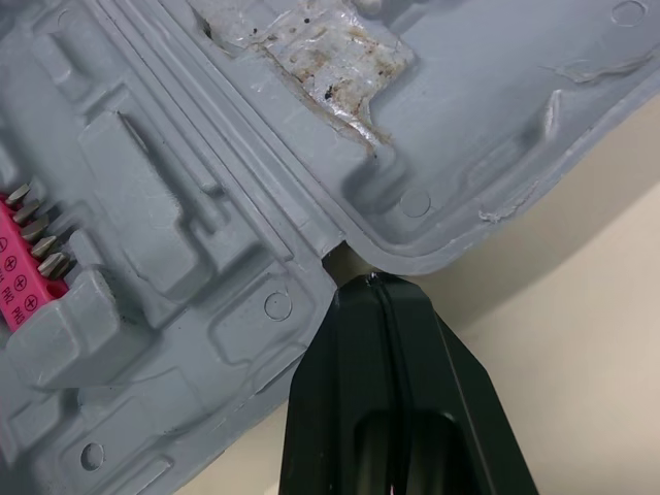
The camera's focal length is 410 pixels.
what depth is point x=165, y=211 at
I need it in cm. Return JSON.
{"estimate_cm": 10.4}
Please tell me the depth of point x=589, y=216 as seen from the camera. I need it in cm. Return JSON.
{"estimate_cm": 10.5}
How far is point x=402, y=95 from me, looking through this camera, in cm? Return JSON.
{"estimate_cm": 10.7}
